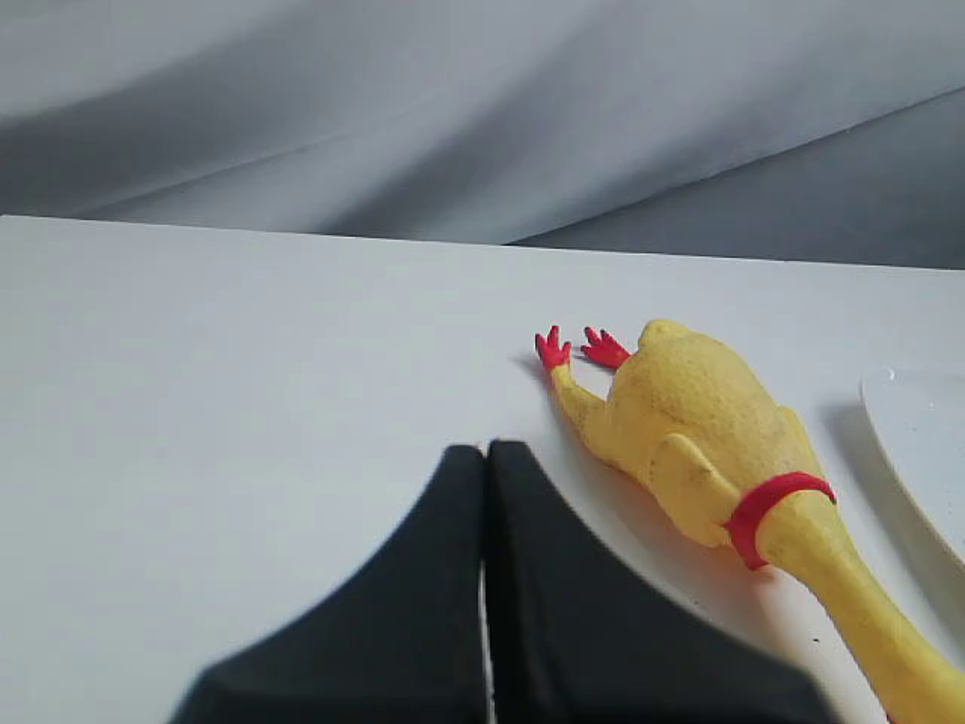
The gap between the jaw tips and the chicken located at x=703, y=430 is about 24.0 centimeters.
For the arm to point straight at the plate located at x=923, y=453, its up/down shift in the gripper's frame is 13.7 centimeters down.
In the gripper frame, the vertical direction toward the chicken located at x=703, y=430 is down.
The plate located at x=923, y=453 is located 38.2 centimeters from the end effector's fingertips.
